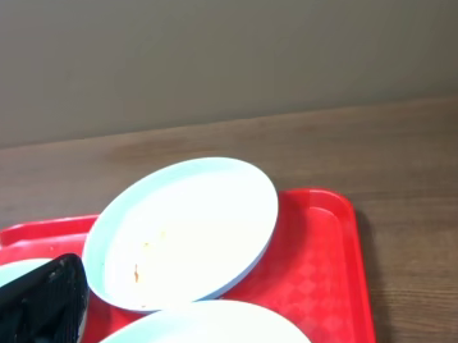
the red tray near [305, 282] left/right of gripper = right
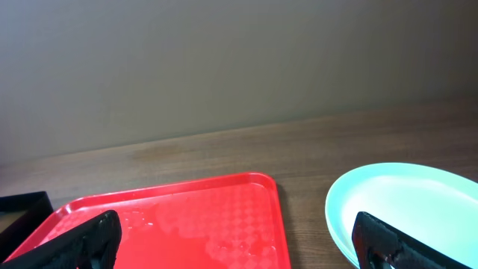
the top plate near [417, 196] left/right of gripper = right
